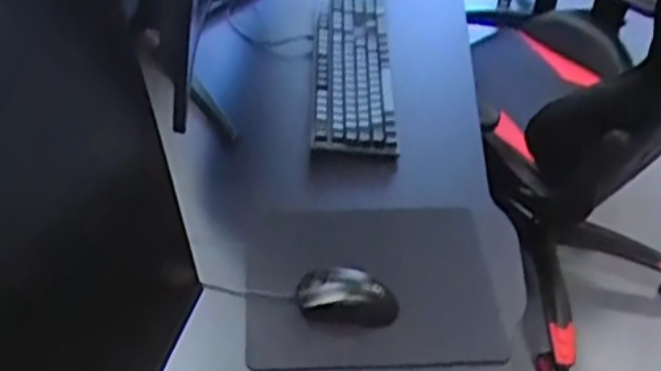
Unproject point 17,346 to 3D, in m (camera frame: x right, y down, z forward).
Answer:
(-0.383, 0.197, 0.980)

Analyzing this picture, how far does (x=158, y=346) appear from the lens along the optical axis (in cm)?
91.3

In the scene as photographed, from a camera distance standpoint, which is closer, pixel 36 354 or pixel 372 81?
pixel 36 354

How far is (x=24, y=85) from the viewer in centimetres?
92.1

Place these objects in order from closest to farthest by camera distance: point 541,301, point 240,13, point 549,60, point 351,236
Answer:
point 351,236
point 240,13
point 541,301
point 549,60

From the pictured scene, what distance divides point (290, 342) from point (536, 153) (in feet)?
2.958

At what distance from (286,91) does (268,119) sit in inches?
2.16

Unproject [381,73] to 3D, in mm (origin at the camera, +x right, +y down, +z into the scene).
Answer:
(84, -182, 1300)

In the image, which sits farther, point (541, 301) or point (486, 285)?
point (541, 301)

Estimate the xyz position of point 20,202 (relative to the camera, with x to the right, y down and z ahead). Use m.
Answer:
(-0.365, 0.020, 0.947)

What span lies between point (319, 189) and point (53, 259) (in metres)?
0.395

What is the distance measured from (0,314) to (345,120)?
1.783ft

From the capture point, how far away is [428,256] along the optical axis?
1211 millimetres

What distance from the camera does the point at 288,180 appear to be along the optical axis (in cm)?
120.9

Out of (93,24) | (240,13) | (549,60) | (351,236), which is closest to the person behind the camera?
(93,24)

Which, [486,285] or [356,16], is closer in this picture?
[486,285]

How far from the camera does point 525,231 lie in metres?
1.835

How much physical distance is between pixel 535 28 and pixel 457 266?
1161 mm

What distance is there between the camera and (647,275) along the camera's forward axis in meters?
2.091

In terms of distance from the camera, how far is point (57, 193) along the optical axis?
0.933 m

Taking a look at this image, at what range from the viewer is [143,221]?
3.025 feet

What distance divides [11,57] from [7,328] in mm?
327

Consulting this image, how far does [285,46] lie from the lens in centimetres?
135.6
